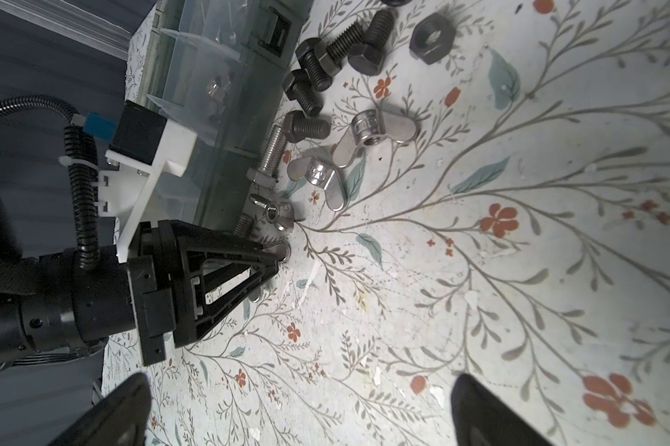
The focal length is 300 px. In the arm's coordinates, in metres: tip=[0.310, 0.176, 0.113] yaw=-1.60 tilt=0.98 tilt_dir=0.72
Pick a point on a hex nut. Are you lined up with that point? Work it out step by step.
Hex nut: at (432, 39)
Where the gripper would land if lowered straight down: (432, 339)
Error right in the picture ≈ 0.016 m
Error up in the picture ≈ 0.161 m
Picture right, in the arm's axes = (cos(yaw), sin(yaw)) = (cos(-1.60), sin(-1.60)) = (-0.029, -1.000)
Picture up, in the arm's axes = (-sin(yaw), cos(yaw)) = (1.000, -0.029)
Move = error right × picture right + error up × picture up = 0.016 × (-0.029, -1.000) + 0.161 × (1.000, -0.029) = (0.161, -0.021) m
Target = tip + move = (0.310, 0.176) + (0.161, -0.021) = (0.471, 0.155) m
Distance to move = √(0.161² + (-0.021)²) = 0.162 m
Lined up (within 0.02 m)? 0.162 ≥ 0.02, so no
